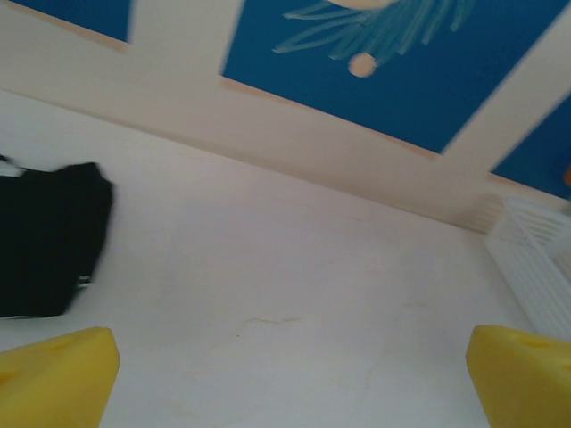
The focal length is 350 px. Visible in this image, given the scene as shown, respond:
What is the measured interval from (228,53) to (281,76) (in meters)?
0.080

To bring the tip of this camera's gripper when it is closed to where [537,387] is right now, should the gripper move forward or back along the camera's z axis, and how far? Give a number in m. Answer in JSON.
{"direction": "back", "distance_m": 0.025}

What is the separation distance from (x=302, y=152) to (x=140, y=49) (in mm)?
288

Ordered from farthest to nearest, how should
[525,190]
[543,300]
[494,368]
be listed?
[525,190] → [543,300] → [494,368]

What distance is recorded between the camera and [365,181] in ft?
2.194

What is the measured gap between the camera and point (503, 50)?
51.3 cm

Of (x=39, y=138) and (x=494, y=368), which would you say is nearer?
(x=494, y=368)

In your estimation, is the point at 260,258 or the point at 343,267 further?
the point at 343,267

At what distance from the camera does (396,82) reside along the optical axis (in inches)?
21.06

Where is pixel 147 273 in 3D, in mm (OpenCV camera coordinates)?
(-153, 66, 387)

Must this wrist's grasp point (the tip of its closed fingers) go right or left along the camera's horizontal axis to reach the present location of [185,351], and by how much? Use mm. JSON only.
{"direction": "left", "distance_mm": 101}

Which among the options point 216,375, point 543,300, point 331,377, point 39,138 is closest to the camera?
point 216,375

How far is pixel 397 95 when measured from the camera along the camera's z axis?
21.69 inches

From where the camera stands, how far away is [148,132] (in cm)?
55.4

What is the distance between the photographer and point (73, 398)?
0.077m

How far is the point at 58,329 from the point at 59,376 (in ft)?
0.973

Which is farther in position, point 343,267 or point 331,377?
point 343,267

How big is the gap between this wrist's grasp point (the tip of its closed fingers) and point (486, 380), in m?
0.049

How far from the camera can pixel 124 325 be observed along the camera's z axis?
34.0 centimetres

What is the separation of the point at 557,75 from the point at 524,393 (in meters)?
0.662

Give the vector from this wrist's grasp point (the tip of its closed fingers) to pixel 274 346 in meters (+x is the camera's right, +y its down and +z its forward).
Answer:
(-0.015, 0.112, 0.294)

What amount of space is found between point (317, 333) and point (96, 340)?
0.364 m

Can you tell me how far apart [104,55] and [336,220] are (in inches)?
16.46

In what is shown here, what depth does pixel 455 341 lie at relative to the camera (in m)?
0.507

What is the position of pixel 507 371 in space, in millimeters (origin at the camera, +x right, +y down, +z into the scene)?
(50, 36, 78)

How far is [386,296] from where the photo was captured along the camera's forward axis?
0.514 metres

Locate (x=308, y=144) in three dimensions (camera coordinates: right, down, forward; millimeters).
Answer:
(38, -117, 600)
